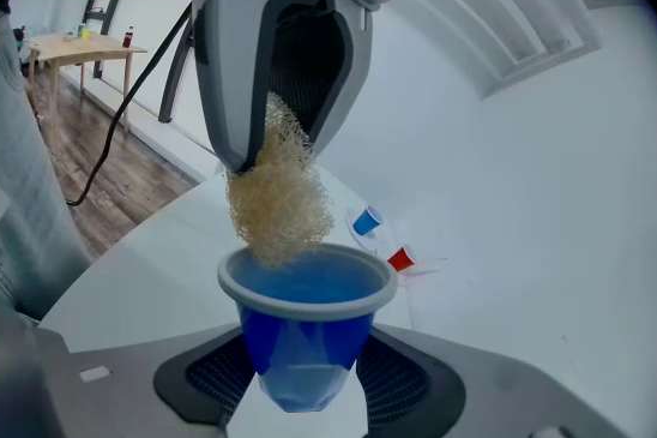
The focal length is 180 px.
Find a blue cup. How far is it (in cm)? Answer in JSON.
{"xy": [371, 219], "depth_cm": 50.9}
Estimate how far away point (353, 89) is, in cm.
8.8
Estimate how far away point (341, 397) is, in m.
0.22
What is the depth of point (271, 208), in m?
0.07
